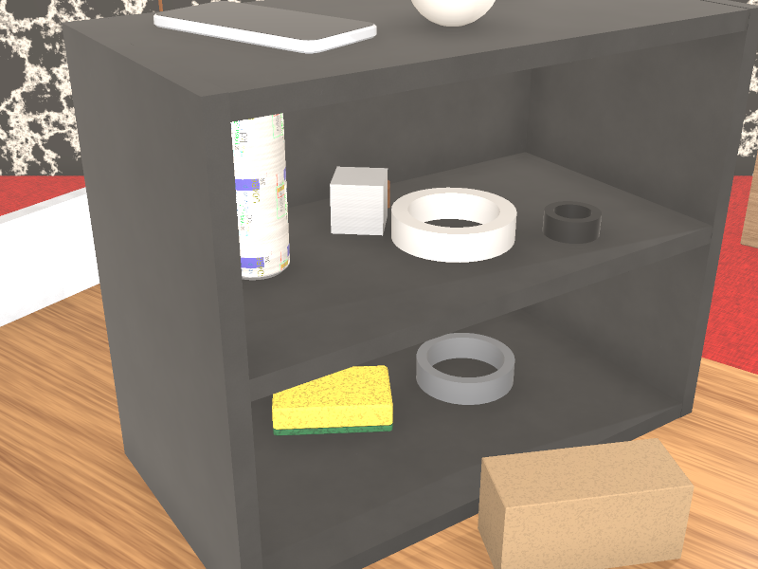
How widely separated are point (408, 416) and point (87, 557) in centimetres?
30.3

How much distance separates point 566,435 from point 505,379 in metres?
0.08

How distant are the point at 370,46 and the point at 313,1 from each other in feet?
0.57

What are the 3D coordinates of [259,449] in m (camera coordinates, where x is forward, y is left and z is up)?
(0.822, 0.105, -0.144)

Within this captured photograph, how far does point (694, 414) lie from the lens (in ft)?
2.95

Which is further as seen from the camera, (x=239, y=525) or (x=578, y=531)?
(x=578, y=531)

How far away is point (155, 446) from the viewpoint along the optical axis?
0.75 meters

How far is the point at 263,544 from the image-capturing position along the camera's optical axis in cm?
71.4

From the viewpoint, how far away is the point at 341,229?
0.79 meters

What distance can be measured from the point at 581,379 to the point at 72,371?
0.52 m

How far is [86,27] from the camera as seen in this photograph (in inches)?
25.85

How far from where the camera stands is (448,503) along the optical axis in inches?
29.82

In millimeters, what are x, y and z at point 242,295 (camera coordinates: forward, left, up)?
(558, 81, -6)

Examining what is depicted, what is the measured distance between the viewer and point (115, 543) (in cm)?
73.8

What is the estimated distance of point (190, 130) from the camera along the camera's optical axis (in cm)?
51.9

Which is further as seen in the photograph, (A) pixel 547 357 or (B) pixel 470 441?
(A) pixel 547 357

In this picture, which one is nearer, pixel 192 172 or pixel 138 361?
pixel 192 172
